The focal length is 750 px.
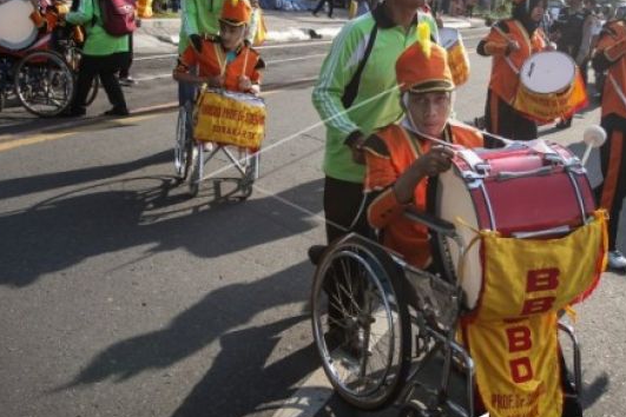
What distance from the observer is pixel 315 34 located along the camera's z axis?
832 inches

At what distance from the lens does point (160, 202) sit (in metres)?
5.92

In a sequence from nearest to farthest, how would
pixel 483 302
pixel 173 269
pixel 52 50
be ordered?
pixel 483 302
pixel 173 269
pixel 52 50

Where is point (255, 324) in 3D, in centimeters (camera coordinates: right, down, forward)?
(-32, 64, 413)

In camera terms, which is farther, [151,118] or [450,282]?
[151,118]

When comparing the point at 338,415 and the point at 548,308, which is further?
the point at 338,415

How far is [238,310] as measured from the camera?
14.0 feet

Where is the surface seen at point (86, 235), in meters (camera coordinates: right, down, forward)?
(-1.54, 0.18, 5.09)

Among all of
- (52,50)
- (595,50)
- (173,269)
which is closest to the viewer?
(173,269)

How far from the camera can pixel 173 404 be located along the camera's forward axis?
3.32 metres

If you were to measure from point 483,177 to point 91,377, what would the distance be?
2013mm

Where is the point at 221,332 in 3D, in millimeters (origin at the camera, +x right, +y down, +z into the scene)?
(-489, 660, 3996)

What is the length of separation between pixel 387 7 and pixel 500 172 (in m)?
1.28

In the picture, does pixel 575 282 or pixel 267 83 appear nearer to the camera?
pixel 575 282

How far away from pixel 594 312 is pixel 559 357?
1.91 m

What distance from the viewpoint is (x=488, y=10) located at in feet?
169

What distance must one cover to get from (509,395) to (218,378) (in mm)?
1431

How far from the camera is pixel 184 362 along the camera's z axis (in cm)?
367

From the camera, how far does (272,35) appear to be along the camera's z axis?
1930 centimetres

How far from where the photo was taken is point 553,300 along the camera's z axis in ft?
8.71

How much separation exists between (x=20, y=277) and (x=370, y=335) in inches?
86.2

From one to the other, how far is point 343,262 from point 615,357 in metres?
1.73

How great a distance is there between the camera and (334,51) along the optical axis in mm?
3615
